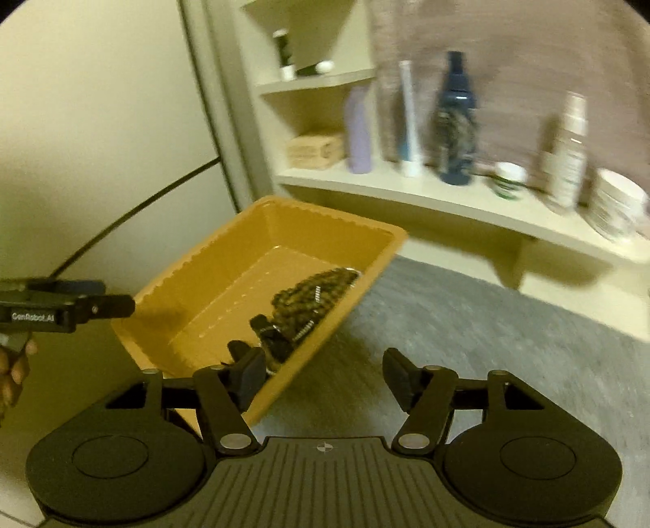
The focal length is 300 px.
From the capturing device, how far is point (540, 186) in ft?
0.908

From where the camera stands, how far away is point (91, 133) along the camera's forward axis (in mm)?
303

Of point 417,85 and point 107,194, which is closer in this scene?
point 417,85

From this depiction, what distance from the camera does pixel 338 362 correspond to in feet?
0.904

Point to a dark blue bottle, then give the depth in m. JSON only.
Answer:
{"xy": [455, 122], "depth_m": 0.266}

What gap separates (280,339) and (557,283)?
0.345 m

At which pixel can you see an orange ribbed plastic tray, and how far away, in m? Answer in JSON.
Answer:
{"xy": [259, 221], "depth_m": 0.398}

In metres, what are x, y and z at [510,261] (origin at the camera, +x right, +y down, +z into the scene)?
(0.244, -0.027, 0.341)

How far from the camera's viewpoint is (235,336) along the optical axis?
1.034 feet

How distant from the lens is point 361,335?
0.969 ft

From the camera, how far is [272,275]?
382mm

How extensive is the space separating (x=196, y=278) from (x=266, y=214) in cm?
13.1

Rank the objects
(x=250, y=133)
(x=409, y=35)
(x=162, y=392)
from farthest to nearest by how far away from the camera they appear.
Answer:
(x=250, y=133) > (x=409, y=35) > (x=162, y=392)

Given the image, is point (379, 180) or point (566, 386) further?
point (379, 180)

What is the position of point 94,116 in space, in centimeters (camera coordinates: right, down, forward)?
(-32.7, -23.8, 29.7)

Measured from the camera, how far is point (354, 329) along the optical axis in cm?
30.2

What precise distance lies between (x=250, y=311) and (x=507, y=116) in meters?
0.369

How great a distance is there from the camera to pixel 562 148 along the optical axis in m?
0.210

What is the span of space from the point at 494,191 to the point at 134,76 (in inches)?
20.73
